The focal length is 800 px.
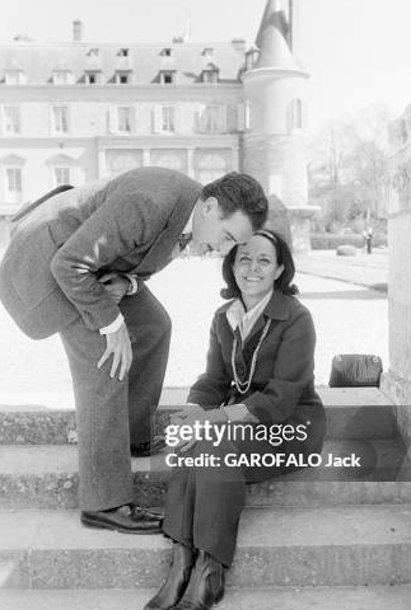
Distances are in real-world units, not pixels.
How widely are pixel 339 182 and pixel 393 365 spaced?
58.5m

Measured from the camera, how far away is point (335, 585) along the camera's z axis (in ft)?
9.65

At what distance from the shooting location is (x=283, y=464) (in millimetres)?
3125

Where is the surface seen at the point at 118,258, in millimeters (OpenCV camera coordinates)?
(-332, -178, 3072)

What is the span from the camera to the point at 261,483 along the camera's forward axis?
3.28m

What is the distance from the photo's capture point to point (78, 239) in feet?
9.40

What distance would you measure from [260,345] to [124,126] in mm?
48240

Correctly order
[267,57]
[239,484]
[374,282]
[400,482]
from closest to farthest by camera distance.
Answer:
[239,484]
[400,482]
[374,282]
[267,57]

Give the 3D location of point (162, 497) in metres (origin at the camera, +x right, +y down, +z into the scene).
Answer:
(-0.18, 0.81, 3.34)

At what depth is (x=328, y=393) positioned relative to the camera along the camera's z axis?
4.08 m

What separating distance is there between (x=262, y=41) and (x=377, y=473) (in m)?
47.3

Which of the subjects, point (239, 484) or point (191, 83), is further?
point (191, 83)

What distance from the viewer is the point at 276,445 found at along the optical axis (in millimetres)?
3083

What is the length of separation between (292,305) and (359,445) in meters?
0.84

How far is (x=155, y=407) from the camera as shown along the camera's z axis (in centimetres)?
359

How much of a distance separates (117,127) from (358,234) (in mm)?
17412

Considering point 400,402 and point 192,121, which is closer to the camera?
point 400,402

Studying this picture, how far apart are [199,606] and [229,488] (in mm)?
404

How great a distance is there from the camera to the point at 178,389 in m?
4.34

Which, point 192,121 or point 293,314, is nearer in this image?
point 293,314

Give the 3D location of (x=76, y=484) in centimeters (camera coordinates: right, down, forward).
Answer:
(-53, 74, 329)

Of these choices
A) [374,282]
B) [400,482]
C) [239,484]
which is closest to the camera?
[239,484]

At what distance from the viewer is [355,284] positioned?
16.4 metres
